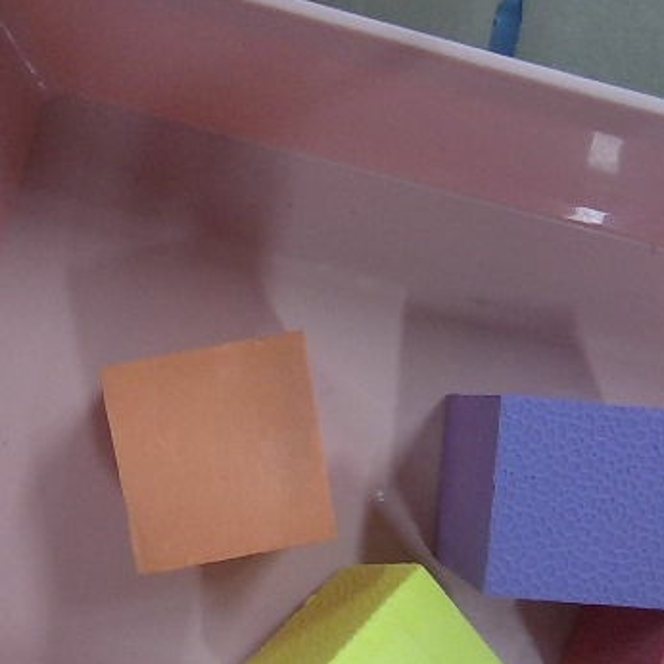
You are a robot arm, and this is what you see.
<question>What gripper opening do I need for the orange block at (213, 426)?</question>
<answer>6.0 centimeters</answer>
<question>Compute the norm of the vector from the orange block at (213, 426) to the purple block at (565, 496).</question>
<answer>10.7 centimeters</answer>
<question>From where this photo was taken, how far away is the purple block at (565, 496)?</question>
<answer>26.7 centimeters</answer>
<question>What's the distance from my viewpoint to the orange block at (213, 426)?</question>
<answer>26.2 centimeters</answer>
